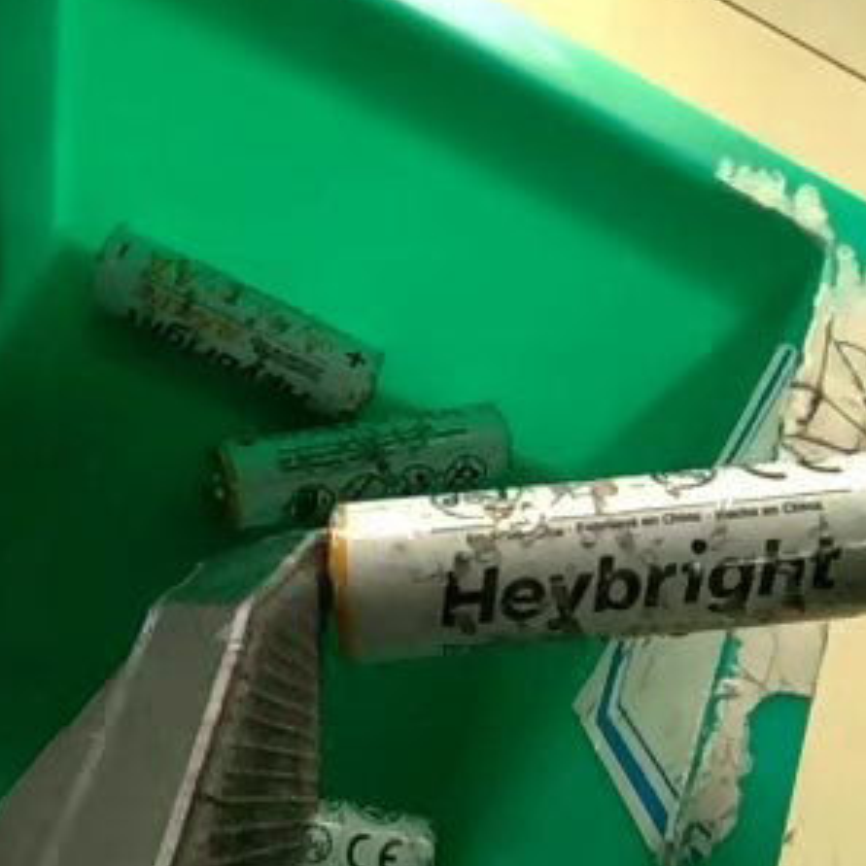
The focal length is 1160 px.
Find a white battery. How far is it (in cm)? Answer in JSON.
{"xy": [622, 561], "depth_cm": 9.8}
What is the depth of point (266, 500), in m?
0.174
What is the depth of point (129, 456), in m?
0.182
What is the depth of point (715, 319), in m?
0.162
